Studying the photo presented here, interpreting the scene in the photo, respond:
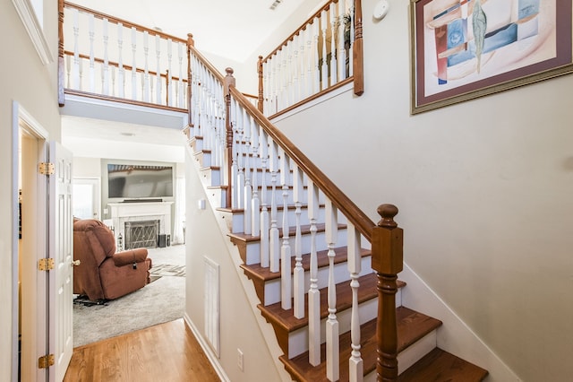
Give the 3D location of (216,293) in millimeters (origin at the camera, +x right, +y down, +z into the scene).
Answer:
(-582, 849, 2078)

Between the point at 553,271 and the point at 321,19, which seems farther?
the point at 321,19

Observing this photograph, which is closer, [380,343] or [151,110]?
[380,343]

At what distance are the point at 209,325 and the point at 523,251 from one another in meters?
2.33

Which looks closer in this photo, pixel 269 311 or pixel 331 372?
pixel 331 372

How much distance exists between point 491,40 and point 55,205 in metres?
3.11

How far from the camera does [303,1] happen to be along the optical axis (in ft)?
12.9

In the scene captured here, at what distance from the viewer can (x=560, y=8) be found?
1.22m

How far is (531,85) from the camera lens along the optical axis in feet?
4.33

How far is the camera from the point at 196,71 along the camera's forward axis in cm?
295

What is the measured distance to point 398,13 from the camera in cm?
190

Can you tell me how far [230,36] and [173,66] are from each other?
175cm

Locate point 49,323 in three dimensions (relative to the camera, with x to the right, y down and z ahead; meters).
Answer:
(-1.72, 0.96, 1.82)

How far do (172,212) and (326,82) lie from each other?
6.80 meters

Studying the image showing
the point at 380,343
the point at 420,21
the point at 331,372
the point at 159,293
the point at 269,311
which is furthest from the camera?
the point at 159,293

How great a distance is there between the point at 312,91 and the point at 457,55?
1.38 meters

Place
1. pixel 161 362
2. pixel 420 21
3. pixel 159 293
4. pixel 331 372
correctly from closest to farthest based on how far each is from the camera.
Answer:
pixel 331 372
pixel 420 21
pixel 161 362
pixel 159 293

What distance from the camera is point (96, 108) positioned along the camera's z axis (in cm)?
271

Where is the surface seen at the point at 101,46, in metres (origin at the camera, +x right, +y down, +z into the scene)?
(-3.71, -2.90, 5.04)

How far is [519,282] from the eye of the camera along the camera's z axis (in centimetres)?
137

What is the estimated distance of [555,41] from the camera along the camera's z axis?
1240 mm

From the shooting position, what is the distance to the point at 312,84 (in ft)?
8.89

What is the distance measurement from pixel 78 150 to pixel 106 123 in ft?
15.1
